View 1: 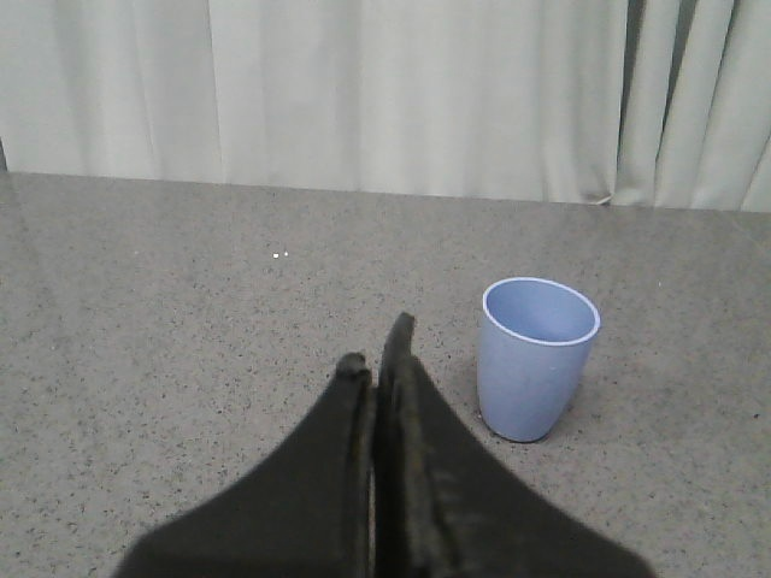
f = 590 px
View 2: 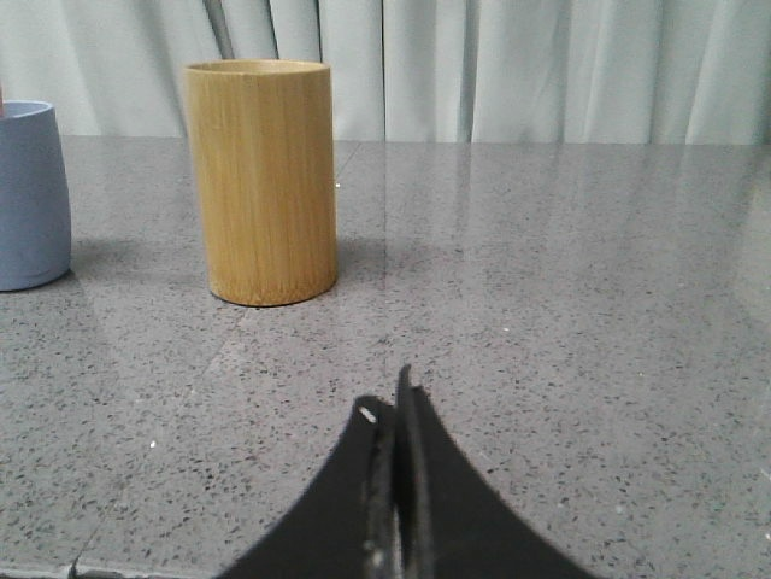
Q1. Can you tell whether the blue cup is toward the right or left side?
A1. left

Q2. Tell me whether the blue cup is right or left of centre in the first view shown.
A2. right

